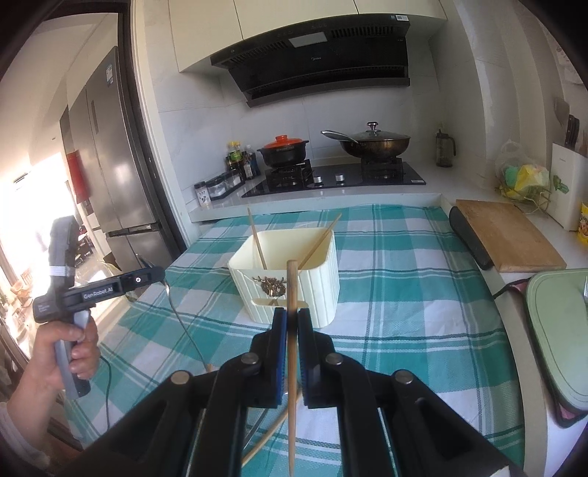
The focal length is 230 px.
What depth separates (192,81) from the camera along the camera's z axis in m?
0.858

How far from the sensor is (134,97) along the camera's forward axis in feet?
2.005

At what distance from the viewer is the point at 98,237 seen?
6.398 feet

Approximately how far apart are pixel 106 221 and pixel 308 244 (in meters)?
1.557

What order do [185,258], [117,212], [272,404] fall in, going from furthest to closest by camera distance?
[117,212], [185,258], [272,404]

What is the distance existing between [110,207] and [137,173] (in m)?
0.472

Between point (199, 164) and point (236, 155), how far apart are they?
0.262 m

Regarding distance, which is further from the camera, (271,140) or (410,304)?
(271,140)

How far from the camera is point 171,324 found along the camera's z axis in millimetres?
435

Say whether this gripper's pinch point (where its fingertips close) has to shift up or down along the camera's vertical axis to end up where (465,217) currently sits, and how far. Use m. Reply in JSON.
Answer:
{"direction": "up", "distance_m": 0.128}

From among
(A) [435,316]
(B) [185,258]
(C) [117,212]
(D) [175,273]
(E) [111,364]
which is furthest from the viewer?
(C) [117,212]

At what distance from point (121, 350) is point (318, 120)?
1331 millimetres

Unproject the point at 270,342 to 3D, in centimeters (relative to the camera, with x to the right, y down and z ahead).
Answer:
(-0.8, 3.5, 8.6)

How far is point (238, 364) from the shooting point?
0.069 metres

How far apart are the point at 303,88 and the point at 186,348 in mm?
1204

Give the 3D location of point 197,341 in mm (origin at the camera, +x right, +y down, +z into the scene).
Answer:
(-180, 168, 388)

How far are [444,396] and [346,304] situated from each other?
0.241 m

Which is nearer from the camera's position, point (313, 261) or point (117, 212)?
point (313, 261)

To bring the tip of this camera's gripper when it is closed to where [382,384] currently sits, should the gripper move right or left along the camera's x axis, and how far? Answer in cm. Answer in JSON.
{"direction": "right", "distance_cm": 2.9}

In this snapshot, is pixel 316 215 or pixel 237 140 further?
pixel 237 140

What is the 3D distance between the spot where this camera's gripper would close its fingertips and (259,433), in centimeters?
22.4

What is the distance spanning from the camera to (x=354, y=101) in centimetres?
98.3

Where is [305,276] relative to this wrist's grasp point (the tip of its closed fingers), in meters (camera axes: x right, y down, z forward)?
(0.020, -0.005, 0.180)

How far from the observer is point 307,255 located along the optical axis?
40.5 cm

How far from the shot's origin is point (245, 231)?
2.540 feet

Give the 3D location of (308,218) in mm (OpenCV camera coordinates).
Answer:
(59, -119, 747)

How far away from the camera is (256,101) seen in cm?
103.3
